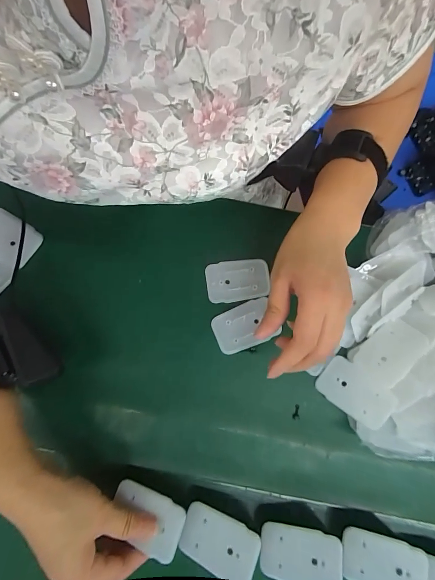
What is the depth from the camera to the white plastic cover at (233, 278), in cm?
33.2
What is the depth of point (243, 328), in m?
0.317
